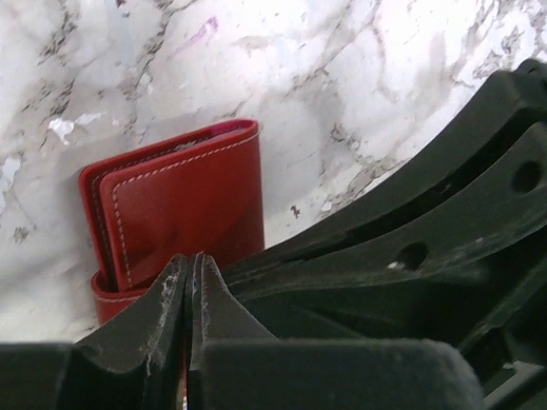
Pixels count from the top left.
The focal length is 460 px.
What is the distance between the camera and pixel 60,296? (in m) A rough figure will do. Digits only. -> 0.16
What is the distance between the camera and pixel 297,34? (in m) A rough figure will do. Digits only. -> 0.21
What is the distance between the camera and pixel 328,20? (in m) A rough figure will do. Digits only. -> 0.22
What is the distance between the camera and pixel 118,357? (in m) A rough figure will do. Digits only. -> 0.07
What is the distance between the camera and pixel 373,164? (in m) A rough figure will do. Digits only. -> 0.28
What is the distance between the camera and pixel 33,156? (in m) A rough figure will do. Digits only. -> 0.14
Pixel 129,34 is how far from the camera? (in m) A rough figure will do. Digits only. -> 0.15
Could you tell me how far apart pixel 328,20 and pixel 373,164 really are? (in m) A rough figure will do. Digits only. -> 0.10
